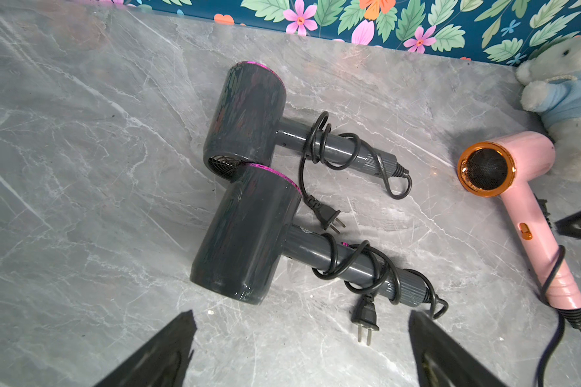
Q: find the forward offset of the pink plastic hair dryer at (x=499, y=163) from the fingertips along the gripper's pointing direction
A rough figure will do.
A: 24 centimeters.
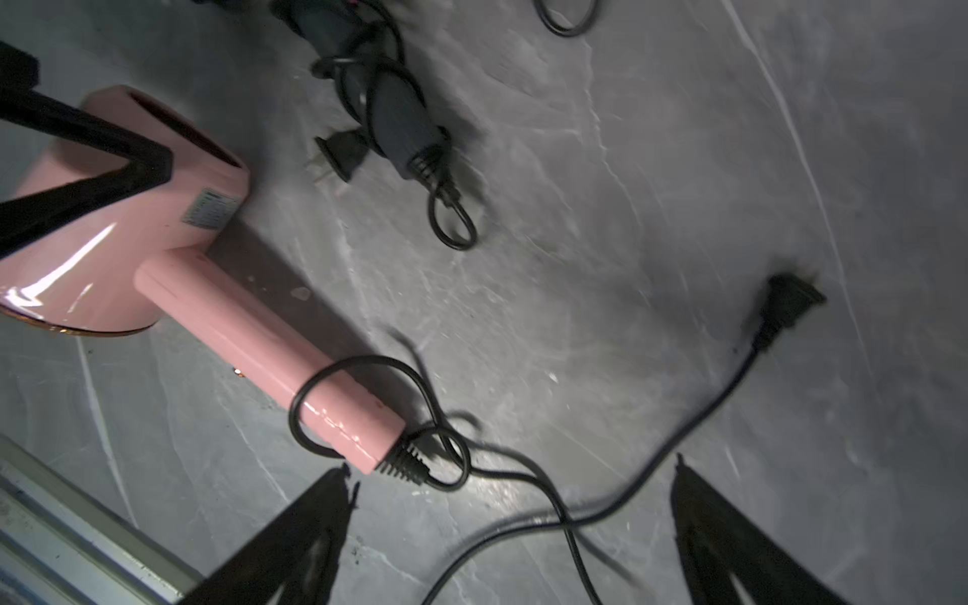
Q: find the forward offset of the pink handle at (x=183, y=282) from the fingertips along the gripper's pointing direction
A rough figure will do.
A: 11 centimeters.
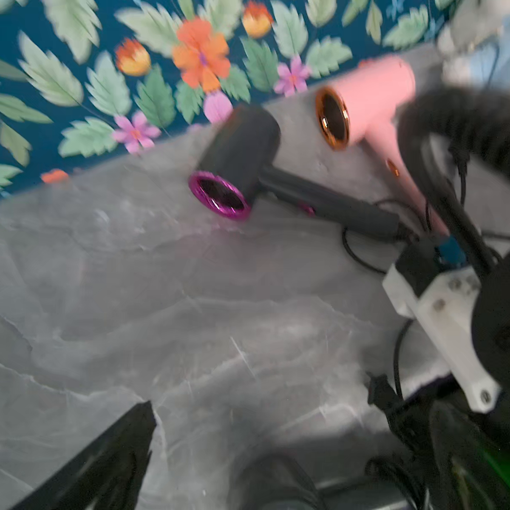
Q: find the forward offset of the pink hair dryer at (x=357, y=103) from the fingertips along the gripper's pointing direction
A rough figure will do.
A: 31 centimeters.
